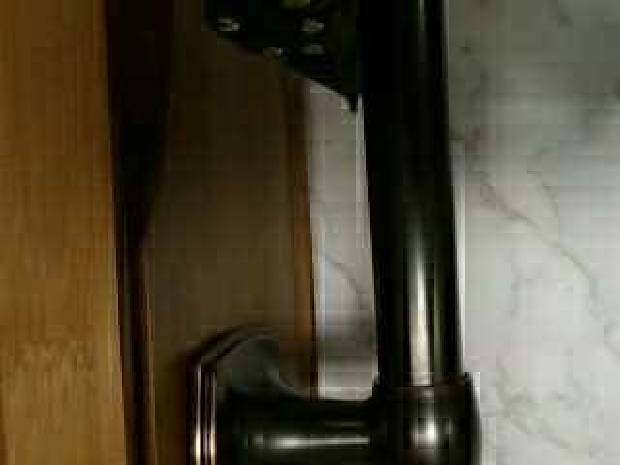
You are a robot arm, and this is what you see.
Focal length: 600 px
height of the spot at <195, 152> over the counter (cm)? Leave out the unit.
9.0

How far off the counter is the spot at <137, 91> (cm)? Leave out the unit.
11.7

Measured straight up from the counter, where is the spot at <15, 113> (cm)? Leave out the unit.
12.7

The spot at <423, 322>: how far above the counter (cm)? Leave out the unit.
8.2

